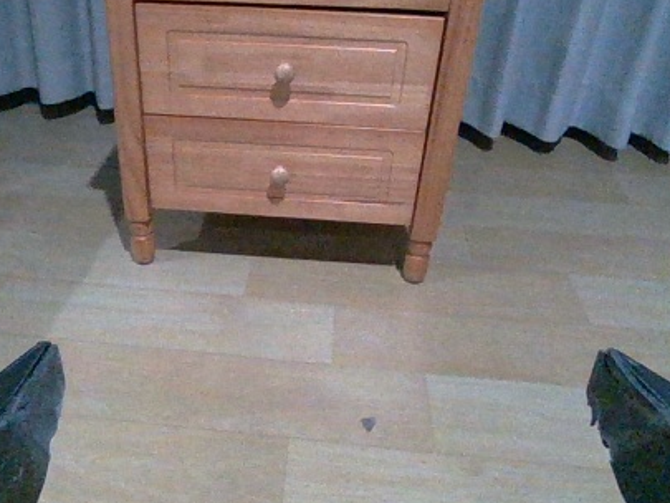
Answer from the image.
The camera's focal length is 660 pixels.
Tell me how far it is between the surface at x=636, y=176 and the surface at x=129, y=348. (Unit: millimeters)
1044 mm
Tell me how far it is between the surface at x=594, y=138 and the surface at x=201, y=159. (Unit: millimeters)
983 mm
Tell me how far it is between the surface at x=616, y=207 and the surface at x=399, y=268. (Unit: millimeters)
476 mm
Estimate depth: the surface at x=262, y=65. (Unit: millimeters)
791 mm
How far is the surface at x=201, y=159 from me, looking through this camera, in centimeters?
85.2 cm
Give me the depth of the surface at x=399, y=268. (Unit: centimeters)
104.7 cm
